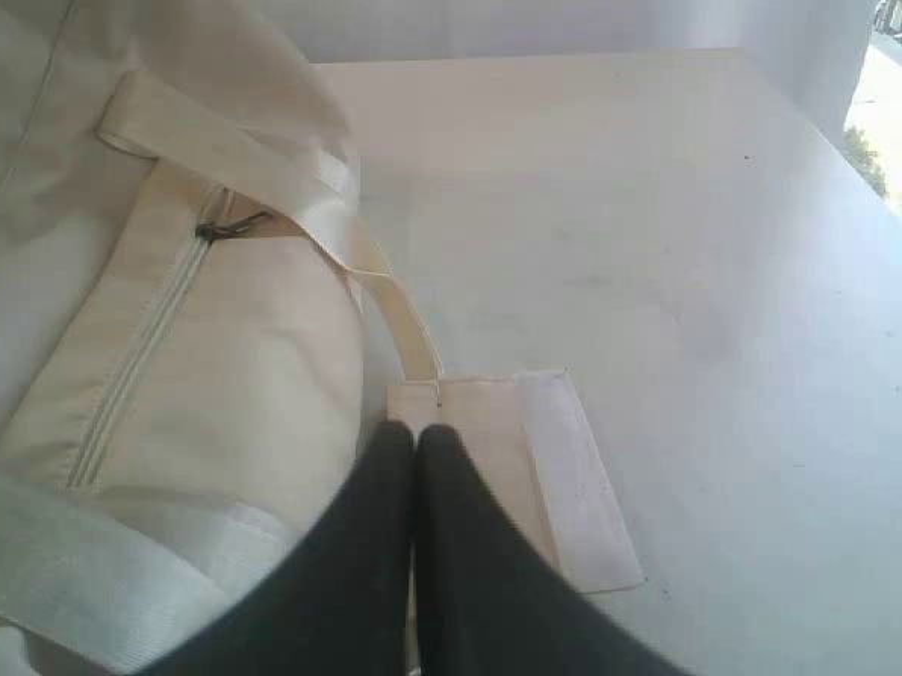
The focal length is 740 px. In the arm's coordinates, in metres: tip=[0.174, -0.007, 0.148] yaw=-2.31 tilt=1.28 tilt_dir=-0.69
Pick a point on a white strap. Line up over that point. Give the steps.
White strap: pixel (150, 120)
Where the gripper would land: below the picture
Gap right in the picture ≈ -0.127 m
Gap up in the picture ≈ 0.245 m
Picture right, in the arm's axes = (cos(yaw), sin(yaw)) = (cos(-2.31), sin(-2.31)) = (-0.674, -0.739)
Picture up, in the arm's axes = (-sin(yaw), cos(yaw)) = (0.739, -0.674)
Move = gap right × picture right + gap up × picture up = -0.127 × (-0.674, -0.739) + 0.245 × (0.739, -0.674) = (0.267, -0.071) m
New position = tip + move = (0.174, -0.007) + (0.267, -0.071) = (0.441, -0.078) m
Distance to move = √(0.267² + (-0.071)²) = 0.276 m
Already lined up (within 0.02 m)? 0.276 ≥ 0.02, so no
